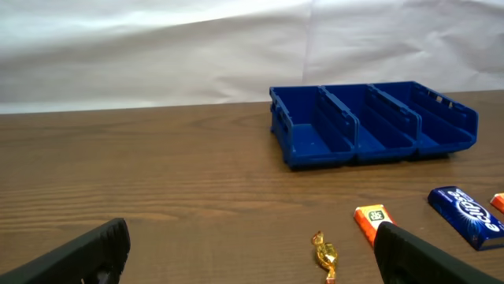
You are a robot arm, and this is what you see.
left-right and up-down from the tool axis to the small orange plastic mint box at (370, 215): Right 0.135 metres and down 0.135 metres.
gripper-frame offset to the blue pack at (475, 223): Right 0.241 metres, down 0.128 metres and forward 0.154 metres.
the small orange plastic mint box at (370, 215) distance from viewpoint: 0.297 metres.
